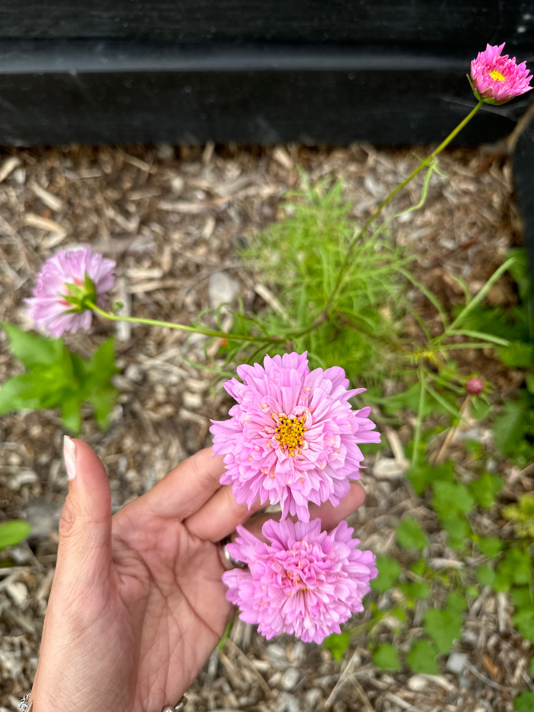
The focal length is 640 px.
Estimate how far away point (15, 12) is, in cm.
38.1
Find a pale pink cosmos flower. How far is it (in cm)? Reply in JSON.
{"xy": [291, 435], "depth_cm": 27.7}
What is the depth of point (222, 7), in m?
0.382
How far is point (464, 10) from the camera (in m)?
0.382
